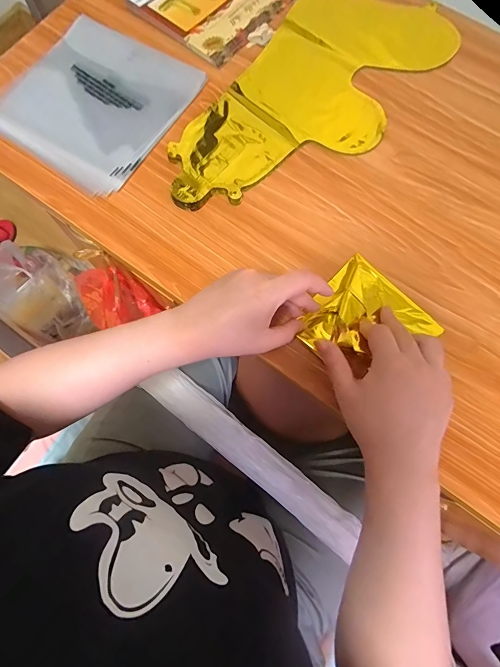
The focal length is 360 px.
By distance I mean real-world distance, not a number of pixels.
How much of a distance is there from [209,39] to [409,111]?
0.895 feet

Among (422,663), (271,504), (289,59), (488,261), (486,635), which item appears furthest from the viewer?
(486,635)

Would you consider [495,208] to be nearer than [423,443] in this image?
No

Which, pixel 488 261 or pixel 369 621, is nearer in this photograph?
pixel 369 621

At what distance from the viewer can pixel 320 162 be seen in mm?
438

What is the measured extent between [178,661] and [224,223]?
0.466m

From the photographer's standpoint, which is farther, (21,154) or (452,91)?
(452,91)

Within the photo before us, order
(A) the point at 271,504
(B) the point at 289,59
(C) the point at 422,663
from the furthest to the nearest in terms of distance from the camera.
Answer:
(A) the point at 271,504 → (B) the point at 289,59 → (C) the point at 422,663

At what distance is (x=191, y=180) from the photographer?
0.413m

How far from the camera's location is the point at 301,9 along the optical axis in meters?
0.494

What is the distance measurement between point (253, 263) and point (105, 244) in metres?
0.171

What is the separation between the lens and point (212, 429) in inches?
21.78

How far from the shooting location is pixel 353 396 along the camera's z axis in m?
0.323

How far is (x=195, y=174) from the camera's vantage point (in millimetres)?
414

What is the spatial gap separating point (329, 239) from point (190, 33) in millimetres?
335

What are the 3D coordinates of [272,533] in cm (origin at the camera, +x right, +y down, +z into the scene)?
(2.7, 24.3, 43.3)

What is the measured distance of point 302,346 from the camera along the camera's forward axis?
1.314ft

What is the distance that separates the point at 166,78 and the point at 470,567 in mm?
1227

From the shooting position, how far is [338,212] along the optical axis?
42.3cm

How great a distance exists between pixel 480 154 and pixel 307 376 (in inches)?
13.39

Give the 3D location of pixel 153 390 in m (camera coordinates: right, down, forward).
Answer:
(-0.149, 0.088, 0.547)

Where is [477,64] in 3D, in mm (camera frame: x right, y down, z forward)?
(294, -349, 481)

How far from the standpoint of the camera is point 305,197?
16.79 inches
